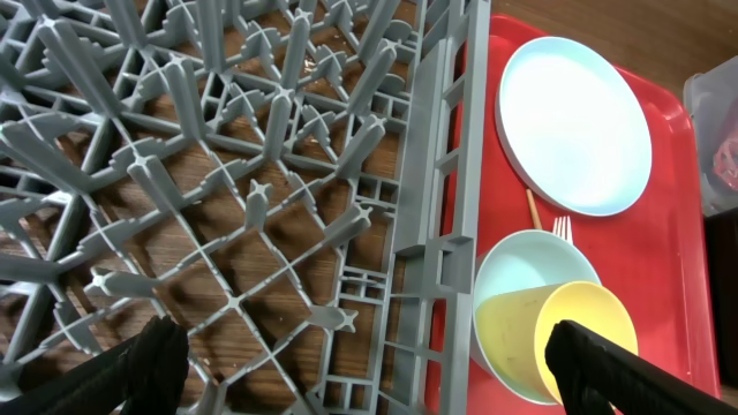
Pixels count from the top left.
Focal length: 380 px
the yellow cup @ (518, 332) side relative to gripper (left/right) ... right
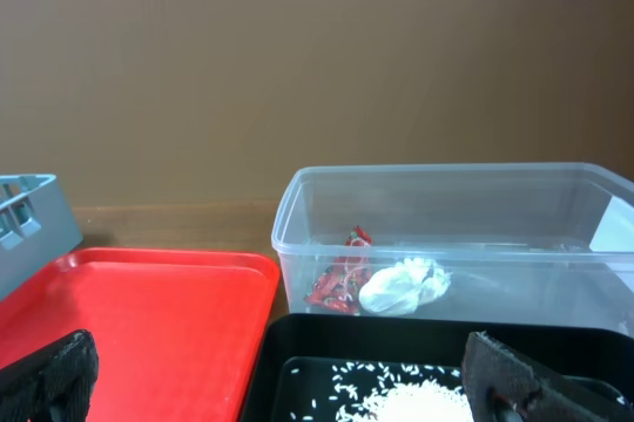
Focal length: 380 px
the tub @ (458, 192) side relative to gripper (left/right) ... right
